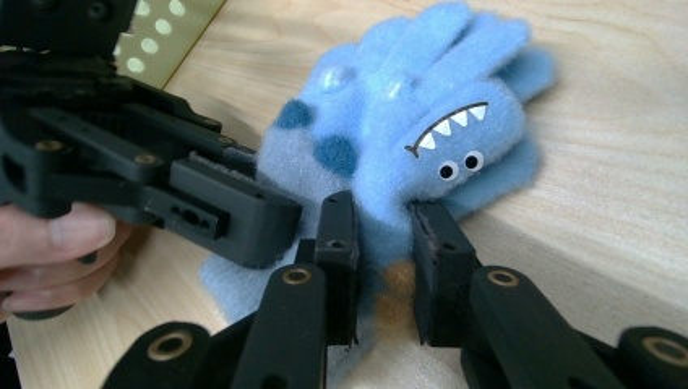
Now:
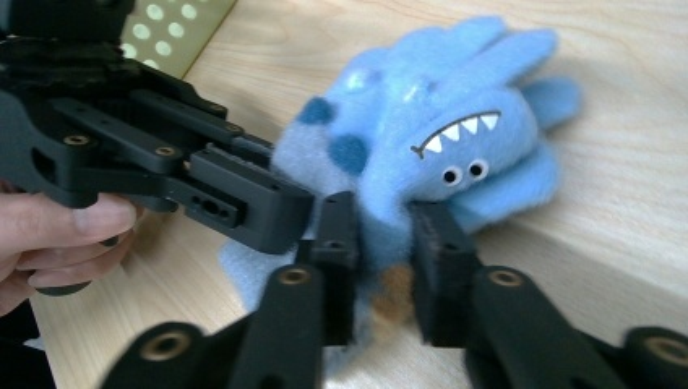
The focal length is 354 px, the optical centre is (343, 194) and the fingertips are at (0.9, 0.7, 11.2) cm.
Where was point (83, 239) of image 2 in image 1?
[59, 254]
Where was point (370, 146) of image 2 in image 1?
[358, 146]
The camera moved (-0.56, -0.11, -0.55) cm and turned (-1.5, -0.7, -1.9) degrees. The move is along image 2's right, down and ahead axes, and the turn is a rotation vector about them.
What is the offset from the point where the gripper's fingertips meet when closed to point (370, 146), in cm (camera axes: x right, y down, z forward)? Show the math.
Match in image 1: (358, 146)
Lens distortion: small
Corrected for the turn = (358, 146) rotated by (1.5, 0.7, 1.9) degrees = (364, 137)
Shift in y = 137 − 146 = -9 px, too small to triangulate
Estimated depth ≈ 10.9 cm
Right of the camera = (x − centre x) × depth ÷ focal length = (370 − 343) × 10.9 ÷ 354 = 0.8 cm
Down from the camera = (y − centre y) × depth ÷ focal length = (146 − 194) × 10.9 ÷ 354 = -1.5 cm
Offset = (right, down, depth) − fingertips = (0.8, -1.5, 10.9) − (0.9, 0.7, 11.2) = (-0.1, -2.2, -0.3) cm
Between the fingers? no
